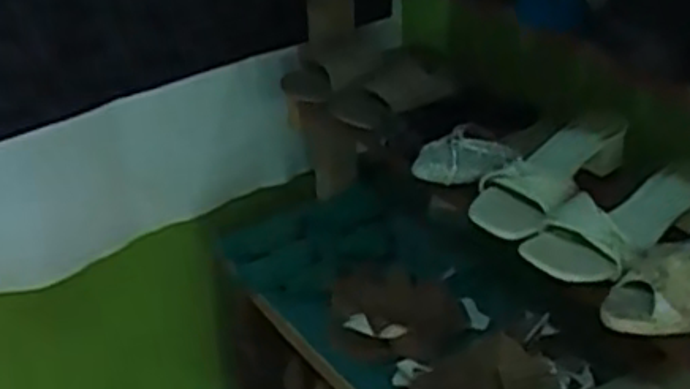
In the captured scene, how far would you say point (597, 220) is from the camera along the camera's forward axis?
0.884m

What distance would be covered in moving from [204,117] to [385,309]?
351 millimetres

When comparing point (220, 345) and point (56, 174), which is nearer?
point (56, 174)

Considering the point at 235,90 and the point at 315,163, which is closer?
the point at 235,90

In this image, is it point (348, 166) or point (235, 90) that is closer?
point (235, 90)

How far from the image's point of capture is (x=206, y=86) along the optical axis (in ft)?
3.912

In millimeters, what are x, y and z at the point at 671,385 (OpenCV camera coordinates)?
(348, 203, 988)

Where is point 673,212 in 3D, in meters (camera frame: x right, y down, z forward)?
(0.326, 0.018, 0.921)

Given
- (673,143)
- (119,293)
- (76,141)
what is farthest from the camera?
(119,293)

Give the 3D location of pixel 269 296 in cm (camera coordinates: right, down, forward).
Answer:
(-10.4, 14.1, 126.3)

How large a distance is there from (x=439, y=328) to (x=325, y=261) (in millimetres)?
186

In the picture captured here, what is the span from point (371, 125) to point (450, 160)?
190 mm

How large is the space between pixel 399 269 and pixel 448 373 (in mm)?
187

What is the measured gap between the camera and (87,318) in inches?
50.66

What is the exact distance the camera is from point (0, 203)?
1148mm

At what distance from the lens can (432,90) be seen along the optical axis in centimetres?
117.9

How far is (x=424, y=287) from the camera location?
3.997 feet

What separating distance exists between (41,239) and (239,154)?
29.2 centimetres

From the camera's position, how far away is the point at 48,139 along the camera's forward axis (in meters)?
1.128

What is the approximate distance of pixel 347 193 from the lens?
54.47 inches

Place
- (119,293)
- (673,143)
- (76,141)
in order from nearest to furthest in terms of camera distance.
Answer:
(673,143) → (76,141) → (119,293)

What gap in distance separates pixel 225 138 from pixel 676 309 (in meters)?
0.663

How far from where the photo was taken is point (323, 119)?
120.9 centimetres
